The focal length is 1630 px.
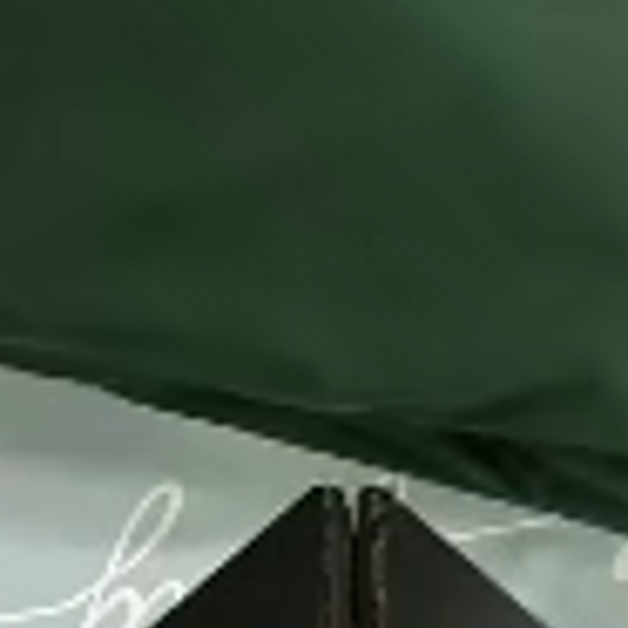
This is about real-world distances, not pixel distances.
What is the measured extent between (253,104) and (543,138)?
88mm

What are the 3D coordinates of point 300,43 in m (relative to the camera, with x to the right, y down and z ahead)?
(-0.003, -0.061, 0.368)

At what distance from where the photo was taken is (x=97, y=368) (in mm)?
339

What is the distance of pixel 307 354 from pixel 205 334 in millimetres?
27

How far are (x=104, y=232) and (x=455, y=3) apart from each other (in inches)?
4.39

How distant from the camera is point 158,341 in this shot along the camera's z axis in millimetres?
347

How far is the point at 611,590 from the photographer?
0.429 metres

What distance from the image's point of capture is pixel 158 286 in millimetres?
348

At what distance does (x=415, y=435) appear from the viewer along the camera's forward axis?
389 millimetres

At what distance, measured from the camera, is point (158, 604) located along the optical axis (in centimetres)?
34.8

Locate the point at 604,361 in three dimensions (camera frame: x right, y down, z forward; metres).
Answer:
(0.076, 0.012, 0.422)

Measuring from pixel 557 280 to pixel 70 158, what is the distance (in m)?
0.139

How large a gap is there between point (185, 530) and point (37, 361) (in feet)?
0.168

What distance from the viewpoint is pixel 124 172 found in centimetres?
34.3

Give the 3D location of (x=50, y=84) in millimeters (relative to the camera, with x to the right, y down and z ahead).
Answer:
(-54, -47, 333)

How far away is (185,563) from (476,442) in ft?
0.282

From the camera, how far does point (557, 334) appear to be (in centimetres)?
41.3

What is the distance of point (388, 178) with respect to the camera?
1.254ft
